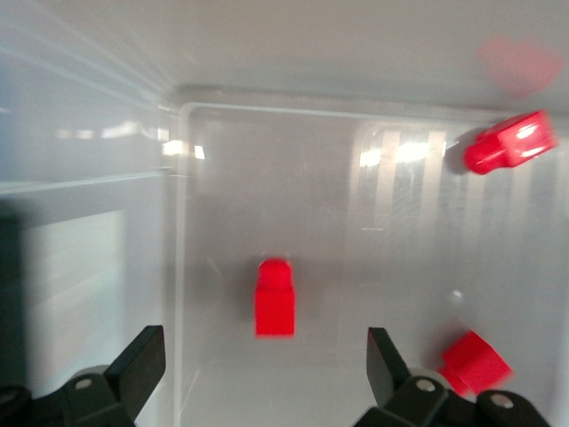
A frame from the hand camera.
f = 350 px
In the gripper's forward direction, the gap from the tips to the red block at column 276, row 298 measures 0.099 meters.
